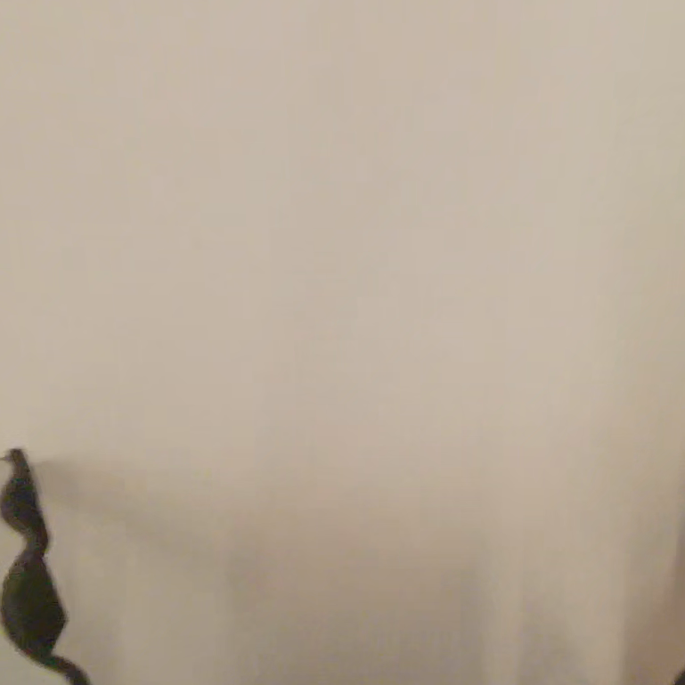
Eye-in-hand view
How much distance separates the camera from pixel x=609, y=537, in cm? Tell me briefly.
The estimated depth of pixel x=609, y=537 from the camera is 13.2 centimeters.

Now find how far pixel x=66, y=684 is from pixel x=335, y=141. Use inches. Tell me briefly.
The distance from pixel x=335, y=141 to pixel x=66, y=684 is 5.1 inches.

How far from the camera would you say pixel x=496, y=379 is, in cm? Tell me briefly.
The camera is separated from pixel x=496, y=379 by 14.7 centimeters.

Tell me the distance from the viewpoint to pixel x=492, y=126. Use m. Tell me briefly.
Relative to the camera, pixel x=492, y=126 sits at a depth of 0.169 meters.

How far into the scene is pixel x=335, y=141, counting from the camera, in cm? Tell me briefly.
The camera is separated from pixel x=335, y=141 by 17.0 centimeters.

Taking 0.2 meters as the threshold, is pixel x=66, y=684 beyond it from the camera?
No.

